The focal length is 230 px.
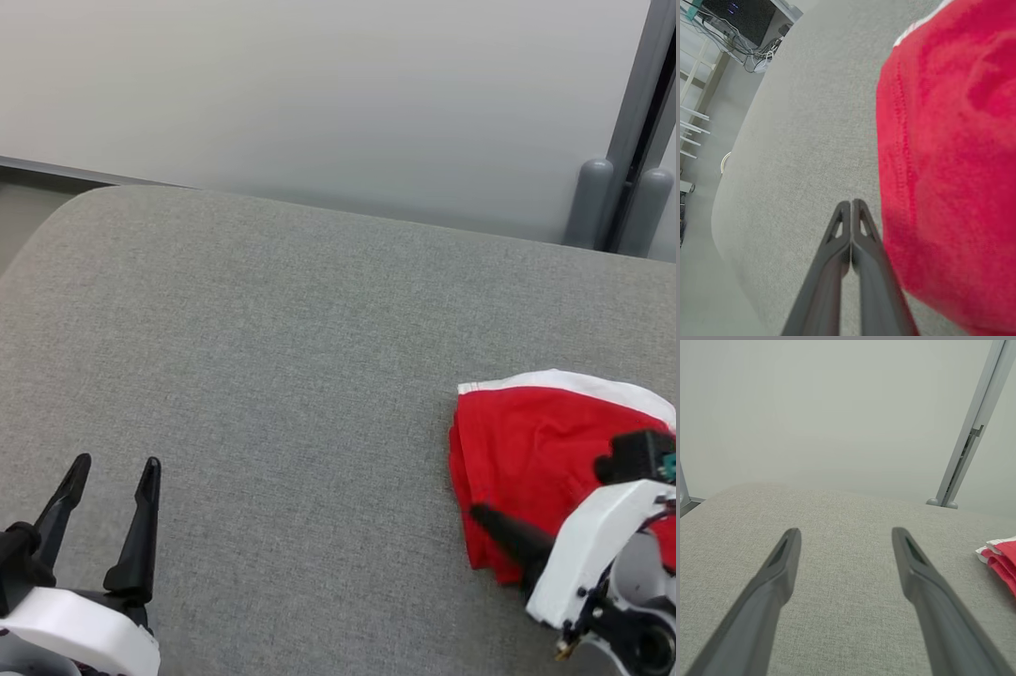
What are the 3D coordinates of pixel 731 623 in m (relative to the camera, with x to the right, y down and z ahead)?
(-0.032, 0.032, 0.061)

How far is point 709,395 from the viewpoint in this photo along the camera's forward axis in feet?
2.274

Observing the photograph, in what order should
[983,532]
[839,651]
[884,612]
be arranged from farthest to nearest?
[983,532] → [884,612] → [839,651]

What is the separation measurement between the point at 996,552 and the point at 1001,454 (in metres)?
0.579

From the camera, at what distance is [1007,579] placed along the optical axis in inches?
9.74

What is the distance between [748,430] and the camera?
740 mm

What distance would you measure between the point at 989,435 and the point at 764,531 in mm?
712

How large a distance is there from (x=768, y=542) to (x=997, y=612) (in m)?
0.285

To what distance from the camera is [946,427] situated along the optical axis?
69.7cm

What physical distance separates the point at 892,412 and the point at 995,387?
29.7cm

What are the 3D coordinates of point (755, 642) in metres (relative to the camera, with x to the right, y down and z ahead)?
(-0.025, 0.037, 0.061)

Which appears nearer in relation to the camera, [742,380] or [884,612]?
[884,612]

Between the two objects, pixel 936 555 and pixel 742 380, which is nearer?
pixel 936 555

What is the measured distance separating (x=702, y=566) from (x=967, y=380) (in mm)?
763

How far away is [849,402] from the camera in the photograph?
683 mm

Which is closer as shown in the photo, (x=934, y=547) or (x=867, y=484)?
(x=934, y=547)

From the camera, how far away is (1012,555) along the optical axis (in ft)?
0.829

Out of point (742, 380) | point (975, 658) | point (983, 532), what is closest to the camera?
point (975, 658)

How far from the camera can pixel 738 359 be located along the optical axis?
0.644 metres

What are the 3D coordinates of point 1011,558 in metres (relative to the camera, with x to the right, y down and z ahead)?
(0.186, 0.057, 0.250)

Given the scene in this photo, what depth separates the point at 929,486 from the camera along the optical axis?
2.570 ft

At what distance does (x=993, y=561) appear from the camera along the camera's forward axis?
0.909 ft

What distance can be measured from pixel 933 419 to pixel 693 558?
2.267ft
